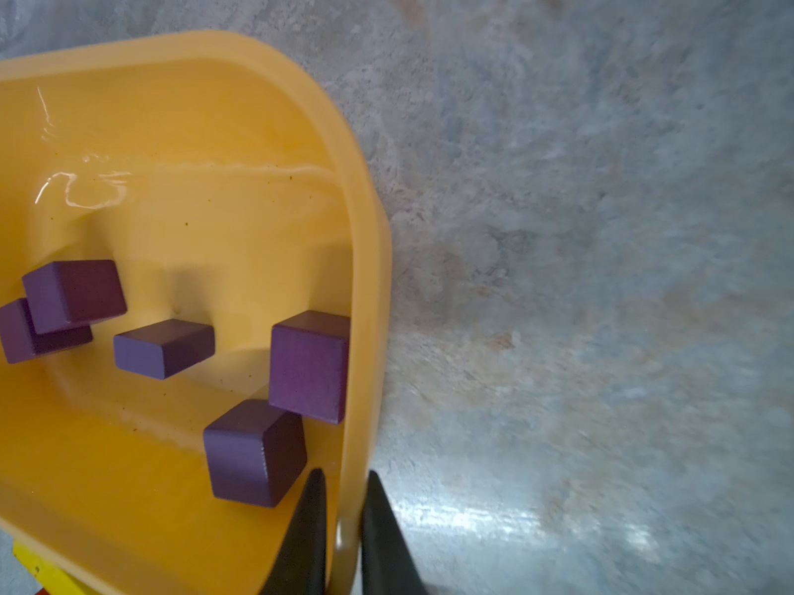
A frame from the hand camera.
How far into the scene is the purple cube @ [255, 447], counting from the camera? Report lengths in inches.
The purple cube @ [255, 447] sits about 4.9 inches away.
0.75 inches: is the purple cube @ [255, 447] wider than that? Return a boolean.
true
